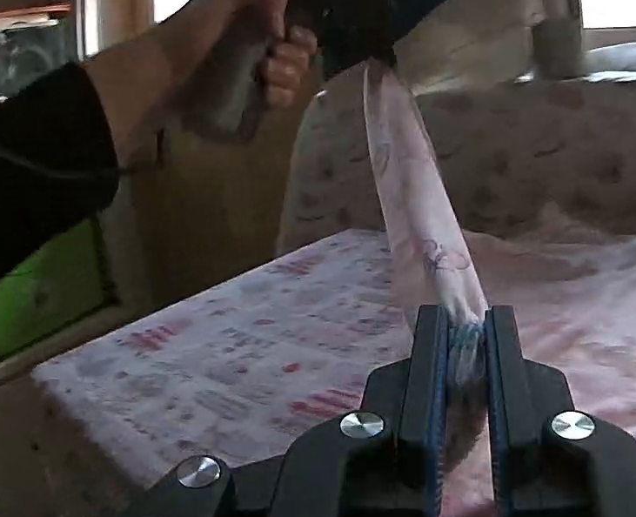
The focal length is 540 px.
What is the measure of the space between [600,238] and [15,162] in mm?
451

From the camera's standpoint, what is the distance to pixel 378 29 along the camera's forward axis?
0.366 meters

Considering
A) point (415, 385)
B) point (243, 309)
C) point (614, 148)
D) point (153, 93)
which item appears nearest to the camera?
point (415, 385)

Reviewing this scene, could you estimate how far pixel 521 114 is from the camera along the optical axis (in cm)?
53.4

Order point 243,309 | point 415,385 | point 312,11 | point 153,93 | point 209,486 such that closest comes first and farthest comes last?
point 209,486 → point 415,385 → point 153,93 → point 312,11 → point 243,309

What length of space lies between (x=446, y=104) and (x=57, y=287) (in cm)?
96.4

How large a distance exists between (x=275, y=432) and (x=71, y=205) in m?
0.151

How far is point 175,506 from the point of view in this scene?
6.8 cm

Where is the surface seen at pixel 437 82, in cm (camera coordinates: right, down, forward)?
(13.1, -19.8, 56.9)

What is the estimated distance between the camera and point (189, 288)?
1368 millimetres

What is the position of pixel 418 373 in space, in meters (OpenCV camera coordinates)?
(0.018, 0.021, 0.096)

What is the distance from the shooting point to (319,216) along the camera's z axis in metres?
0.748

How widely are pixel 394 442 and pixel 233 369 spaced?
268 mm

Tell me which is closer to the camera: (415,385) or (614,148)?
(415,385)

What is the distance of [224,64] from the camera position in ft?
0.889

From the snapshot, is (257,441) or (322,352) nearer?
(257,441)

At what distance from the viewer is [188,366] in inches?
13.69

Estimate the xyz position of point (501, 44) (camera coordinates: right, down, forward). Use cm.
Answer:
(19.1, -23.0, 51.7)

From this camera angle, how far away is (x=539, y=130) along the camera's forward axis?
527 millimetres

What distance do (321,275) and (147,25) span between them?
1.019 metres

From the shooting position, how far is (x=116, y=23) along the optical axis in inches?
46.51

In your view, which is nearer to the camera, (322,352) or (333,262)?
(322,352)

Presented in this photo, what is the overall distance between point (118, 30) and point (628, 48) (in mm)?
1156
